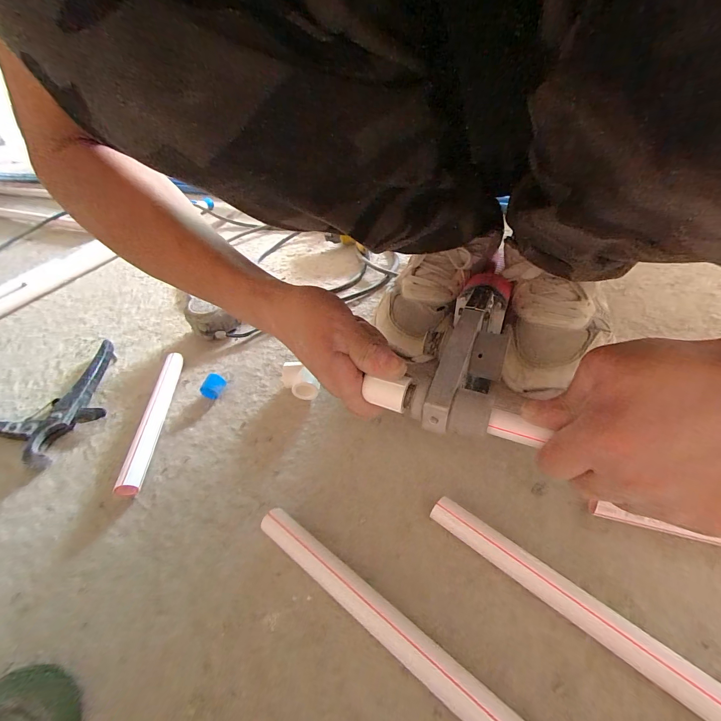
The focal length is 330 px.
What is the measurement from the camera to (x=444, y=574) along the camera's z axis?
24.0 centimetres

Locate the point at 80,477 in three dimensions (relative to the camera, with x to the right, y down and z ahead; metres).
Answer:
(-0.272, 0.113, 0.325)

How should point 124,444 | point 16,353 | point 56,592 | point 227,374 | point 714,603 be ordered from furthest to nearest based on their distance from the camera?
point 16,353, point 227,374, point 124,444, point 56,592, point 714,603

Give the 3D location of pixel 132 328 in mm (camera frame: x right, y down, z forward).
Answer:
(-351, -49, 515)

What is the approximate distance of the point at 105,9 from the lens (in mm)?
111

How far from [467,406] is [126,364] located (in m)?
0.446

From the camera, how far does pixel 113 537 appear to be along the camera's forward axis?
281mm

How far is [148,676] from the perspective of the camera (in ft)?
0.701

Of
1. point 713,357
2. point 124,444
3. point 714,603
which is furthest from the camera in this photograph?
point 124,444

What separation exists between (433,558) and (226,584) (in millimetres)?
154

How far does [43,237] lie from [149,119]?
1.074m

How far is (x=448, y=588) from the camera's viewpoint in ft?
0.767

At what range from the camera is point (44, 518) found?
29.8 centimetres

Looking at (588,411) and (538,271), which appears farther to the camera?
(538,271)

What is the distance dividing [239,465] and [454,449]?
20.6cm

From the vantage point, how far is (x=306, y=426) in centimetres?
35.1

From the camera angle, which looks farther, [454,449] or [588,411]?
[454,449]

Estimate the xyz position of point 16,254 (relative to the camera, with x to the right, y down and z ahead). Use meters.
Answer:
(-0.830, -0.256, 0.808)

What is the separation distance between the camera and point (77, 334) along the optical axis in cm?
51.8

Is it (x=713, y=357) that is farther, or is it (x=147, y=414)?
(x=147, y=414)

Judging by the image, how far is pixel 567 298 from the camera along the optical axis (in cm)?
35.0

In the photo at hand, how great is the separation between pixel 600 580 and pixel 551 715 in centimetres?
8.5

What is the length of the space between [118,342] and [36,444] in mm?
182
